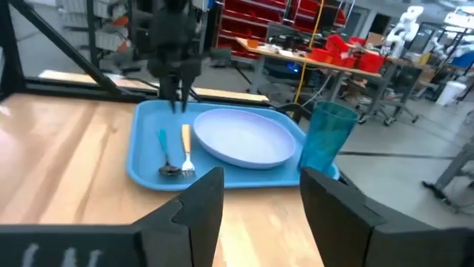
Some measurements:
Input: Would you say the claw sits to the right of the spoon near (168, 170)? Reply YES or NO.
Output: YES
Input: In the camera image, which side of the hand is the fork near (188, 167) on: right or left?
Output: Left
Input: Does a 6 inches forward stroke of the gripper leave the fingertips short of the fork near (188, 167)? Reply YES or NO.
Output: YES
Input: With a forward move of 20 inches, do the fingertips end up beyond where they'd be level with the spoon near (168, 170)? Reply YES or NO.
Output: YES
